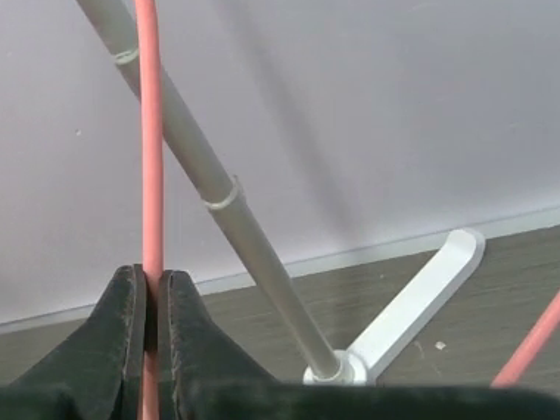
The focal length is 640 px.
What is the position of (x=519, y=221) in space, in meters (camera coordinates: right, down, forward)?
(0.214, 0.011, 0.631)

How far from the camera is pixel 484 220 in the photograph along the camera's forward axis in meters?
0.648

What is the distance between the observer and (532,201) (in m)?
0.635

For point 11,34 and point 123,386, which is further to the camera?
point 11,34

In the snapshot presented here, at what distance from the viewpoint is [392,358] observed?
1.885 ft

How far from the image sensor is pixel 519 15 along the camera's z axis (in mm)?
508

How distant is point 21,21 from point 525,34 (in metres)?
0.404

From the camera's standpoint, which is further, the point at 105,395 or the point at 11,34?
the point at 11,34

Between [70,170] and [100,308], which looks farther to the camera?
[70,170]

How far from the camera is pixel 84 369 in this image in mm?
83

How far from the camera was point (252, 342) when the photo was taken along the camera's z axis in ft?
2.143

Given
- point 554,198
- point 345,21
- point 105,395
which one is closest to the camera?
point 105,395

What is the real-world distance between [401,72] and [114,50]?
28.6 cm

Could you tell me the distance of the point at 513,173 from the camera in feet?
2.014

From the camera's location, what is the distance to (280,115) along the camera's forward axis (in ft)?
1.903

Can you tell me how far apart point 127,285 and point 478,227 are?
560mm

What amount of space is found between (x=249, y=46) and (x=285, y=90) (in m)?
0.053

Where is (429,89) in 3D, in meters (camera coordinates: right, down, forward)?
(0.120, -0.100, 0.555)

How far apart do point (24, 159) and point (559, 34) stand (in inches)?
19.22

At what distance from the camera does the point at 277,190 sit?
64.4 cm

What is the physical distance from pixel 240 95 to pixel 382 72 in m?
0.119

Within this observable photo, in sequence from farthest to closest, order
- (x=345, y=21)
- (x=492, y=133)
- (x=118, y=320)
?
(x=492, y=133)
(x=345, y=21)
(x=118, y=320)

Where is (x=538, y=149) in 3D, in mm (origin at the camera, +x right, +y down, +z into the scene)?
(217, -52, 594)
